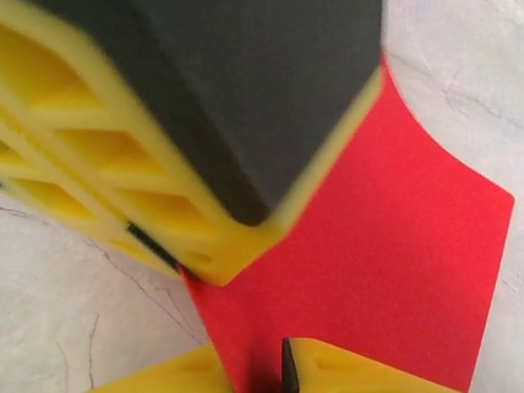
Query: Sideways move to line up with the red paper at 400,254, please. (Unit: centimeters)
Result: That's 3.9 centimeters right.
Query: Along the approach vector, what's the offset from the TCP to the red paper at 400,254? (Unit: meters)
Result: 0.048 meters or so.
